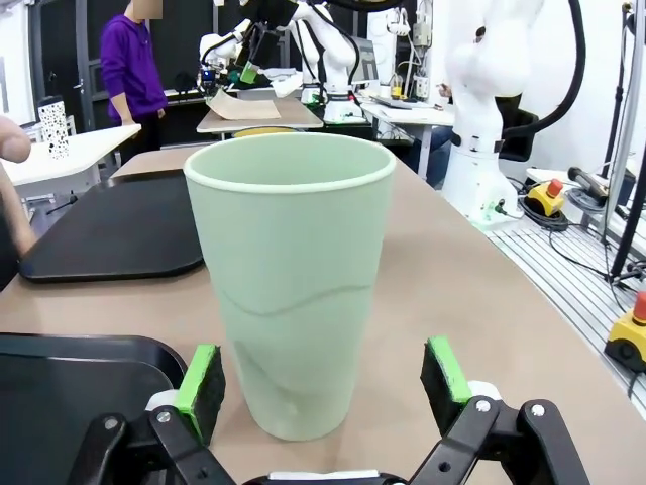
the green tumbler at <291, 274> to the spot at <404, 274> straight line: 0.25 m
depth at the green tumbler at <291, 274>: 0.13 m
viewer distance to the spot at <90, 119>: 3.78 m
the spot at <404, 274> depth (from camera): 0.36 m
